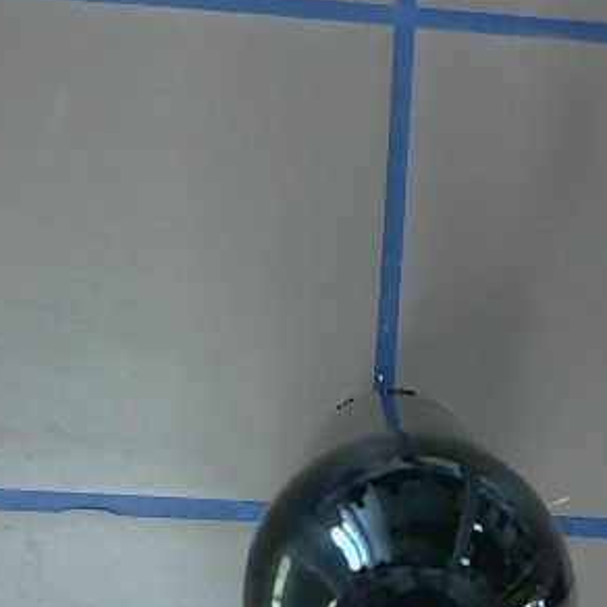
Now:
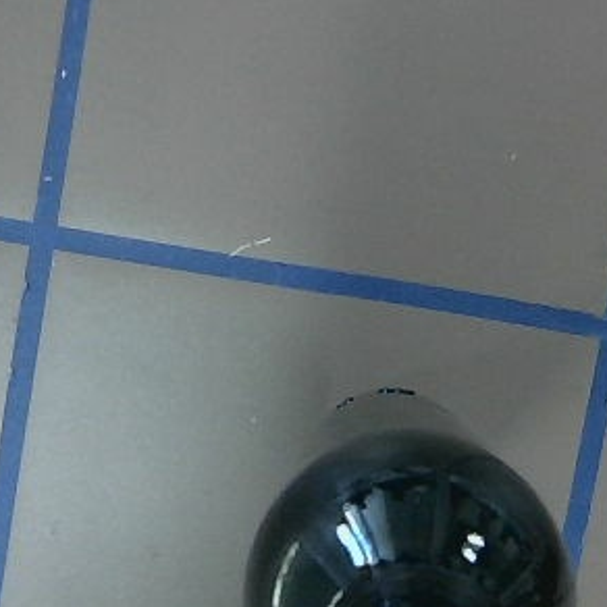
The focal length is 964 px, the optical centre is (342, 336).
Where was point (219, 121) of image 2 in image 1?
[516, 403]
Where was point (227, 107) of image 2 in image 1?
[522, 390]
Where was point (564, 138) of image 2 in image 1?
out of view
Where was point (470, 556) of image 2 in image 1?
moved
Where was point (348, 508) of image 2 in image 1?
moved
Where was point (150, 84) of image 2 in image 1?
[456, 378]
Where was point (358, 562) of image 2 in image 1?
moved
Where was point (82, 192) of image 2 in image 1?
hidden
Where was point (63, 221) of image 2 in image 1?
hidden
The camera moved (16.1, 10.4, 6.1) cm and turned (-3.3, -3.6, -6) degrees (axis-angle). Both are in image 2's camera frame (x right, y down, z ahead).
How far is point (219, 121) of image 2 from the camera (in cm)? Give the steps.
Same point in image 1: (516, 403)
Lens distortion: small
Without the rotation = (516, 403) rotated by (3.3, 3.6, 6) degrees = (573, 369)
Parallax in x = 573 − 219 = 354 px
Pixels from centre = 573 − 342 = 231 px
Depth = (focal length × move right − pixels from centre × move ahead) / parallax = (964 × 16.1 − 231 × 6.1) / 354 = (15520.4 − 1409.1) / 354 = 14111.3 / 354 = 39.9 cm
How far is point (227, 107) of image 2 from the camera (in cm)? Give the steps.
Same point in image 1: (522, 390)
Lens distortion: small
Without the rotation = (522, 390) rotated by (3.3, 3.6, 6) degrees = (581, 357)
Parallax in x = 581 − 227 = 354 px
Pixels from centre = 581 − 342 = 239 px
Depth = (focal length × move right − pixels from centre × move ahead) / parallax = (964 × 16.1 − 239 × 6.1) / 354 = (15520.4 − 1457.9) / 354 = 14062.5 / 354 = 39.7 cm
